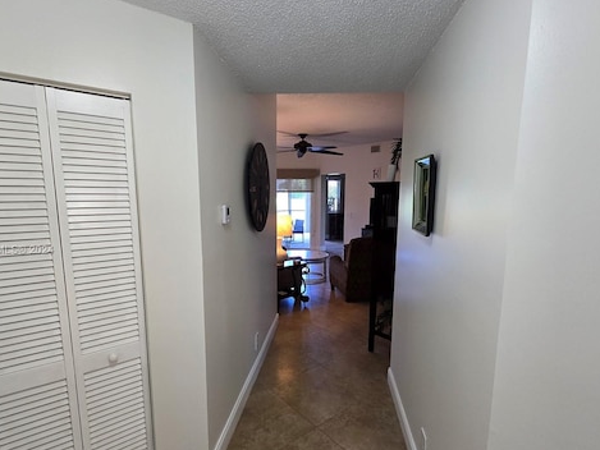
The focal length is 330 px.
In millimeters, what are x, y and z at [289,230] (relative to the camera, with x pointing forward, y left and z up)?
(4890, 158, -113)

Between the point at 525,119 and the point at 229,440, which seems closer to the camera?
the point at 525,119

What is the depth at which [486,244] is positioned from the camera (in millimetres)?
1039

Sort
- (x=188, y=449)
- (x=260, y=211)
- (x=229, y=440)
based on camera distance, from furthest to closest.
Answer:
(x=260, y=211) → (x=229, y=440) → (x=188, y=449)

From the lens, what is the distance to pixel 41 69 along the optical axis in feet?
3.95

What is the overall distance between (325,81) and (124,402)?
216cm

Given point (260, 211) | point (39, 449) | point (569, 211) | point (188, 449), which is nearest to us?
point (569, 211)

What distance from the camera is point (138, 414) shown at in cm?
149

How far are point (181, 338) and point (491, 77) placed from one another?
164cm

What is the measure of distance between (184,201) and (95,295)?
1.81 ft

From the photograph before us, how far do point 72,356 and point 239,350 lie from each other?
1.13 m

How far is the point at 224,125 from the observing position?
6.36 ft

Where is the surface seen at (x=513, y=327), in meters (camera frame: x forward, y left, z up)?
(0.91, -0.61, -0.30)

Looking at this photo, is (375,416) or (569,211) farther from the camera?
(375,416)

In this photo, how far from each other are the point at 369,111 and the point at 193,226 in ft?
10.5

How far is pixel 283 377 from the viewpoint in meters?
2.72

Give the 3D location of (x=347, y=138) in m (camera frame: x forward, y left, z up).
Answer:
(6.11, -0.86, 1.54)

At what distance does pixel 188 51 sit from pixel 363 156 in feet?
18.4

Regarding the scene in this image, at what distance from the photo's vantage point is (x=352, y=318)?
411 cm

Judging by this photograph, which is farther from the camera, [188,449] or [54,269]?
[188,449]

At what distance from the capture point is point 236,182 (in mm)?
2158

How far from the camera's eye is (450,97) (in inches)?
57.7

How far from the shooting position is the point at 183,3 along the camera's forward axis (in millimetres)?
1359
